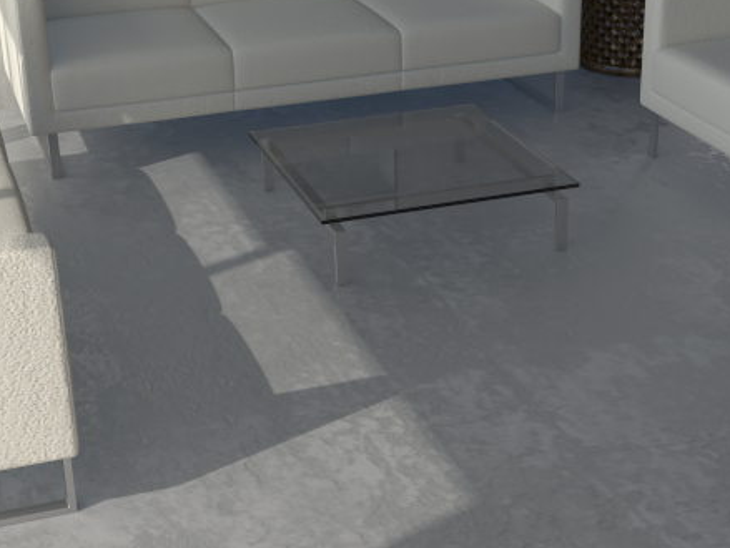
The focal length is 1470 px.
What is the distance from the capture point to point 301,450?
3.11 m

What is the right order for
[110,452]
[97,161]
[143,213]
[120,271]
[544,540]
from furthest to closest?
[97,161], [143,213], [120,271], [110,452], [544,540]

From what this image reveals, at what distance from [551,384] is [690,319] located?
1.62 ft

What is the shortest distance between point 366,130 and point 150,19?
1.00m

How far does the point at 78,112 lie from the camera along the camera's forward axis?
4.61 m

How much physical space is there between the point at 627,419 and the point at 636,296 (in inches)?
25.0

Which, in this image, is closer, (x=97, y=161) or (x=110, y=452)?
(x=110, y=452)

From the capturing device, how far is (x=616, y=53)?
568cm

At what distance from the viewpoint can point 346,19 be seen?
4922 millimetres

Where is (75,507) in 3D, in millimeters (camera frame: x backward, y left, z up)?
(-2915, 572, -461)

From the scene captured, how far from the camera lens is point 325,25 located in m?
4.85

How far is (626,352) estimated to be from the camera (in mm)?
3482

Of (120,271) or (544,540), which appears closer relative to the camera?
(544,540)

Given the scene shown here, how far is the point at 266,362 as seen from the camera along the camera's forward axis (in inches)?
137

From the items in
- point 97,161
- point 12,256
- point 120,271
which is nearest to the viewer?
point 12,256

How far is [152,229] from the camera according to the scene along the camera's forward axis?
4263 mm

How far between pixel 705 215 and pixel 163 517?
2.05 metres

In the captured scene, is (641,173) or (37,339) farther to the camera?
(641,173)

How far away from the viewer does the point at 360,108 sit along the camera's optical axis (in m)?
5.26

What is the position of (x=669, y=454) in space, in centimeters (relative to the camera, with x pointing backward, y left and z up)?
(-306, -63, -37)

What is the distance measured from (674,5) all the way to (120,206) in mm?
1796

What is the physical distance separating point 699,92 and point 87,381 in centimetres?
201

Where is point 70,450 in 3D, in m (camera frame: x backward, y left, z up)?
(-2.80, 0.56, -0.34)
